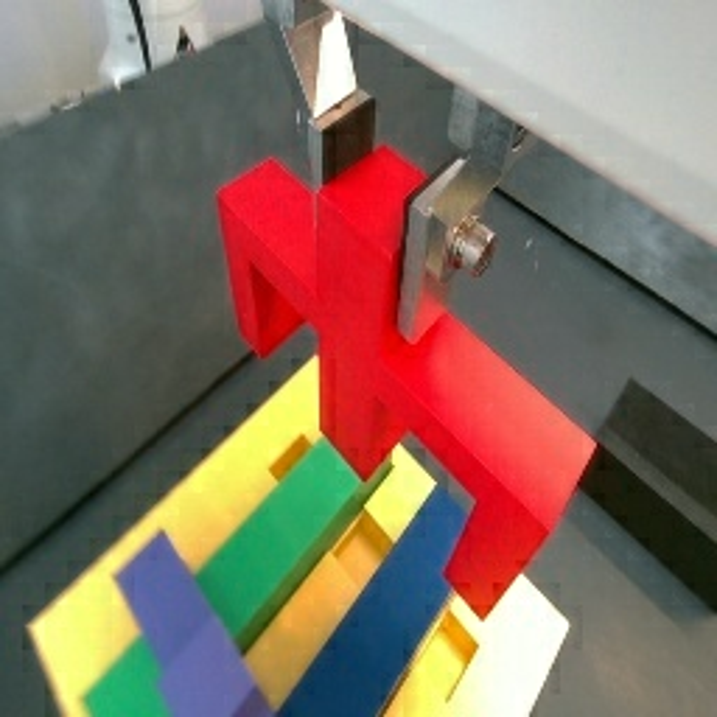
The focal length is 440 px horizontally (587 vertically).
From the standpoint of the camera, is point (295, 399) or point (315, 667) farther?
point (295, 399)

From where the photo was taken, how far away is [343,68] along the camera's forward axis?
0.13m

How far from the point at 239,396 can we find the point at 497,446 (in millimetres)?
315

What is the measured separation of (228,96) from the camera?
41.2cm

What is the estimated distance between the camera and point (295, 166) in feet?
1.48

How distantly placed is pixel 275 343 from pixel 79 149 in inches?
9.51

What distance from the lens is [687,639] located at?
12.40 inches

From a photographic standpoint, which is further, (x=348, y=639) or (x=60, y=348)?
(x=60, y=348)

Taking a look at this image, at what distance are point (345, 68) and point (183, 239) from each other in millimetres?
301

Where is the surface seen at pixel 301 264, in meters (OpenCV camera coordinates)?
(-0.018, -0.027, 0.164)

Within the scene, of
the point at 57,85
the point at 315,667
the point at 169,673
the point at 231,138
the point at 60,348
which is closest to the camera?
the point at 169,673

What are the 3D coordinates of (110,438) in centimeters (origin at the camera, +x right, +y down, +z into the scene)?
(-19.6, 4.7, 35.7)

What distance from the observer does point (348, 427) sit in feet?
0.60

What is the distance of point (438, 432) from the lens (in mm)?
135

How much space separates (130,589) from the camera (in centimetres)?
22.6

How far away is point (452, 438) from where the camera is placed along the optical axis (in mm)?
132

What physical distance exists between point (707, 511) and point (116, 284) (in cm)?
50.9

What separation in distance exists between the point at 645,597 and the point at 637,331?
22.9cm

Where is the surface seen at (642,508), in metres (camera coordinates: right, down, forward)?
(0.225, 0.085, 0.333)

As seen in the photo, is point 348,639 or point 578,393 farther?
point 578,393

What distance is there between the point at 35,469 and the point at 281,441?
18.8 cm

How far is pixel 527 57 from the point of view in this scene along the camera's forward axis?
6.7cm

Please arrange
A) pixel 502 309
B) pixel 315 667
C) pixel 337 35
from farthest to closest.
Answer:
pixel 502 309 > pixel 315 667 > pixel 337 35
